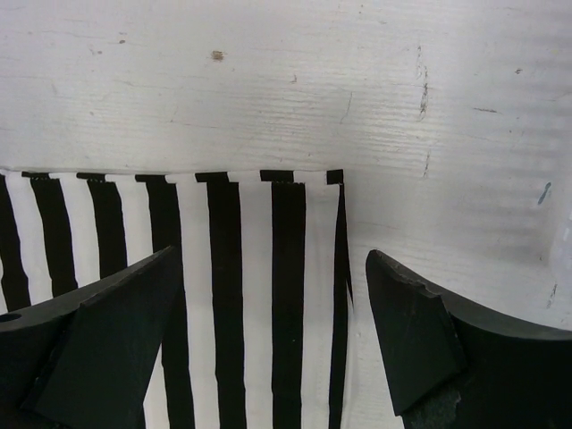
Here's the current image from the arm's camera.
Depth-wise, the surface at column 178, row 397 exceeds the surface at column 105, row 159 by four centimetres.
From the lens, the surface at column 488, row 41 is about seventeen centimetres away.
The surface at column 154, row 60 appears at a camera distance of nineteen centimetres.
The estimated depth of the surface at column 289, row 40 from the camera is eighteen centimetres.
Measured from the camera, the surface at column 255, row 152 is twenty centimetres away.
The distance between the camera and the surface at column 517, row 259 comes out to nineteen centimetres.
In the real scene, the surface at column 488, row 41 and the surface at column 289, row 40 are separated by ten centimetres, point to point.
